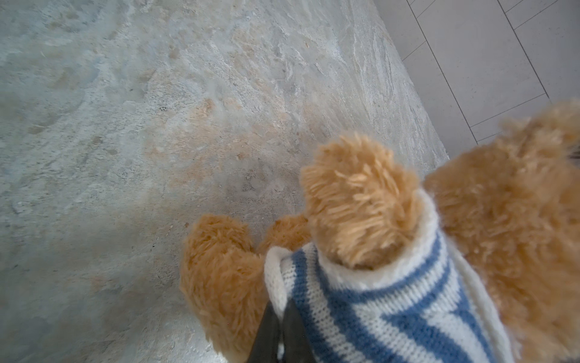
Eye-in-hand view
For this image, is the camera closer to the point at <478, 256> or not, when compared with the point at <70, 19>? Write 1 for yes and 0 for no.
1

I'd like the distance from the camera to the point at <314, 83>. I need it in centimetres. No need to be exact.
32 centimetres

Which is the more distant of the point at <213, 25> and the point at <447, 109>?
the point at <447, 109>

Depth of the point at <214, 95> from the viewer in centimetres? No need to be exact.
23 centimetres

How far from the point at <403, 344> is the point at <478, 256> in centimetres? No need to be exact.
8 centimetres

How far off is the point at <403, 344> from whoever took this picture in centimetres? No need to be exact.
7 centimetres

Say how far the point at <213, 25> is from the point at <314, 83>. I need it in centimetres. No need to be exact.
16 centimetres

